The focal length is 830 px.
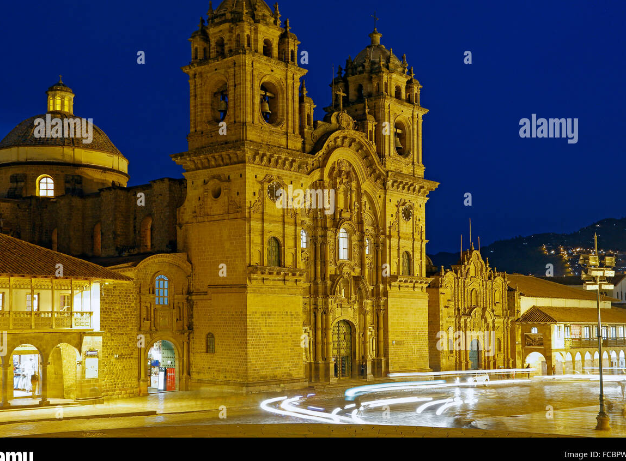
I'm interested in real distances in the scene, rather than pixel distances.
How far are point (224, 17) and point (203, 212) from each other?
436 inches

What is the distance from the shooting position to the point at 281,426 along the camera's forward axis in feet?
82.1

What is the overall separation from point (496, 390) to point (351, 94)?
74.0 ft

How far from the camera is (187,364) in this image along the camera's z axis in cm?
4601

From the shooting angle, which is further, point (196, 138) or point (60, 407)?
point (196, 138)

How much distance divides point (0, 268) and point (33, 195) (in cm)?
2109

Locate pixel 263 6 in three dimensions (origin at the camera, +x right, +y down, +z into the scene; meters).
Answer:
(-2.82, -12.85, 47.83)

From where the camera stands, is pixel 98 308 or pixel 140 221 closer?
pixel 98 308

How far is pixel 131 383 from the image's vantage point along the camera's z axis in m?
41.6

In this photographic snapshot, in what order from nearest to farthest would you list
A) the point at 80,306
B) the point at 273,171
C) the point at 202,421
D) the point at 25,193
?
the point at 202,421, the point at 80,306, the point at 273,171, the point at 25,193

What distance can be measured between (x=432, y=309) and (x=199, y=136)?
76.3 ft

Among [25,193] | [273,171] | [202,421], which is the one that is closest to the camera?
[202,421]

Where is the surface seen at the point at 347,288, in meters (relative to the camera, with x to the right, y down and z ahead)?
(2.14, 3.64, 52.14)

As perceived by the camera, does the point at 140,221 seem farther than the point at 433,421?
Yes

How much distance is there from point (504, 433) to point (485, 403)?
18.0 m

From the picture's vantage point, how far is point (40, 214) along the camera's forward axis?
177 ft

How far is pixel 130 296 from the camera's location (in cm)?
4187

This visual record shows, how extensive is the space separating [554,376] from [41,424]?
143 feet

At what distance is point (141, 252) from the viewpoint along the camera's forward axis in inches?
1955

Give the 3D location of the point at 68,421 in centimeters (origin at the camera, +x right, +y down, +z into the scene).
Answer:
(-949, 740, 3230)

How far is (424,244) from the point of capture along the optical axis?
58834mm

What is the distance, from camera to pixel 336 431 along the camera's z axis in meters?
22.7

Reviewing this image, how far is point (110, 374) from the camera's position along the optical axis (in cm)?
4048
